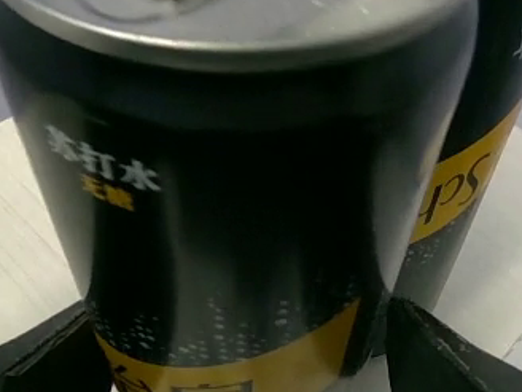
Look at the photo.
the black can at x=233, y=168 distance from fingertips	8.9 cm
